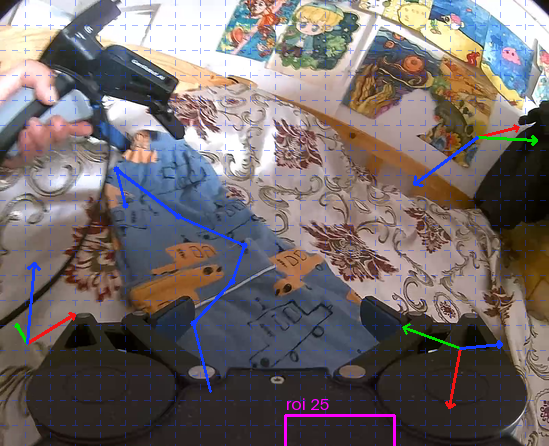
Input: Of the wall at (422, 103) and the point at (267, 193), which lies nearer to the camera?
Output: The point at (267, 193).
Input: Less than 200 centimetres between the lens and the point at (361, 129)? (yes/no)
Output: Yes.
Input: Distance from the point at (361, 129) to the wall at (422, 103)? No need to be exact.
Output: 26 centimetres.
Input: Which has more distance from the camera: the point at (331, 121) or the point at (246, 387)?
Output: The point at (331, 121).
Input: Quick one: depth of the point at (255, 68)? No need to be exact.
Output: 82 centimetres.
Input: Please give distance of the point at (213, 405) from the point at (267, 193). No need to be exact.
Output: 42 centimetres.
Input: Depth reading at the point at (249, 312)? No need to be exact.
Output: 20 centimetres.
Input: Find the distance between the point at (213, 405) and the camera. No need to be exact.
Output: 4 centimetres.
